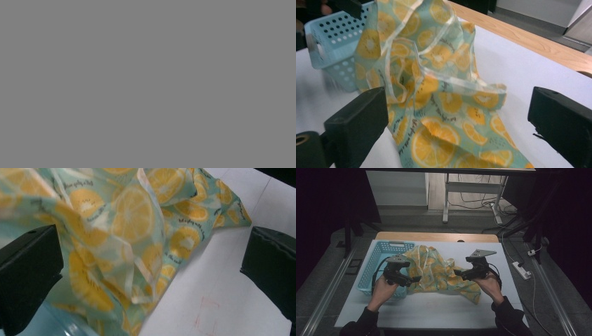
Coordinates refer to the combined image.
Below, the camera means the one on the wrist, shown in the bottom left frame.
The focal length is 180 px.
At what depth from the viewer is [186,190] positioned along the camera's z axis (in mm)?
233

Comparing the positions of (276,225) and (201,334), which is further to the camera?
(276,225)

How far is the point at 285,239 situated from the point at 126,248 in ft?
0.421

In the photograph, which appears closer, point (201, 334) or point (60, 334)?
point (60, 334)

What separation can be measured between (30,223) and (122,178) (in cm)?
12.2

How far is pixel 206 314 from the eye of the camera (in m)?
0.238

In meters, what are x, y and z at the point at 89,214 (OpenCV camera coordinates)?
(-0.066, -0.043, 0.205)

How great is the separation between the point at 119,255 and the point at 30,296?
0.112m

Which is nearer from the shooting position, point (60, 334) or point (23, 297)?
point (23, 297)

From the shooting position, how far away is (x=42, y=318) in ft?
0.634

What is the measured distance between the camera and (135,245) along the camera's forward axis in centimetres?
19.4

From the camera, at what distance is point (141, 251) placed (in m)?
0.197

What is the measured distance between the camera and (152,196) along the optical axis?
0.199 metres

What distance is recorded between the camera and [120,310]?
0.597 ft

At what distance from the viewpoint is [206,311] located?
240 mm

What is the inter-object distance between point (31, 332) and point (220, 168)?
0.480m

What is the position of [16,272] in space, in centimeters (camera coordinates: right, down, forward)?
(-4.3, 0.7, 5.9)
